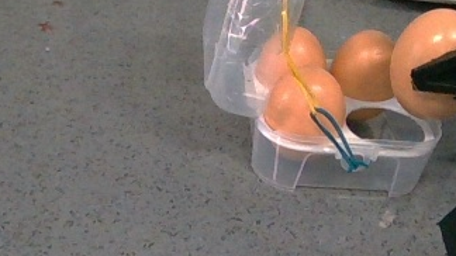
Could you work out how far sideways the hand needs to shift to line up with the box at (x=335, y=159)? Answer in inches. right: 3.2 inches
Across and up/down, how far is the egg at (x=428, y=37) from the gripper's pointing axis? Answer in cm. right: 11.6 centimeters, then down: 3.9 centimeters
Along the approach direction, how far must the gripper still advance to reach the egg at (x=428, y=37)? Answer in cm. about 16.4 centimeters
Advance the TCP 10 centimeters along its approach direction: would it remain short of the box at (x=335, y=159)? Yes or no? yes
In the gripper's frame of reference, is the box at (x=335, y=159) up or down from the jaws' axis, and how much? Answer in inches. down: 4.2 inches
